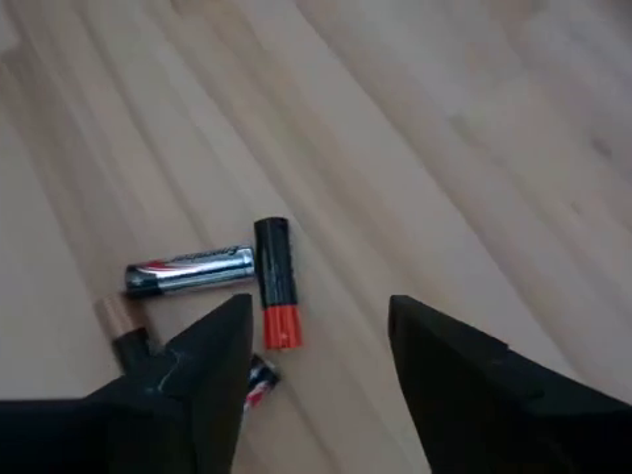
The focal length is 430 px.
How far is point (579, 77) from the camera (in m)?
0.180
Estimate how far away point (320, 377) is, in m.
0.158
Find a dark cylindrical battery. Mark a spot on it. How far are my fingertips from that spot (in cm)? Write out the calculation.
Where the fingertips would meet: pixel (321, 311), depth ≈ 10.9 cm
Dark cylindrical battery: pixel (279, 298), depth ≈ 15.6 cm
Ahead = object depth - fingertip depth = 15.6 - 10.9 = 4.7 cm
Right of the fingertips ≈ -1.0 cm
Down from the fingertips ≈ 0.3 cm
Distance = √(ahead² + right² + down²) = √(4.7² + (-1.0)² + 0.3²) = 4.8 cm
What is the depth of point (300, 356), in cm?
16.0
